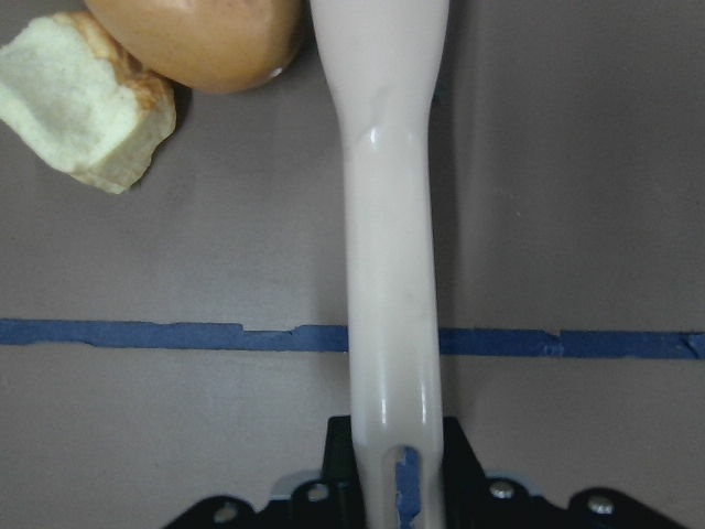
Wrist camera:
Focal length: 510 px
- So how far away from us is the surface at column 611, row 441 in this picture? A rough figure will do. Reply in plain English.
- It's roughly 19 cm from the lens.
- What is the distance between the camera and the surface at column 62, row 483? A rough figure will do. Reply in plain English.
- Around 20 cm.
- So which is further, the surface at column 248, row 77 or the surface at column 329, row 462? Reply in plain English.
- The more distant is the surface at column 248, row 77.
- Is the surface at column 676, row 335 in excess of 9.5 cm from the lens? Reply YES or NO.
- YES
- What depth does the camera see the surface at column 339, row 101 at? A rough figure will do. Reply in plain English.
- About 14 cm.
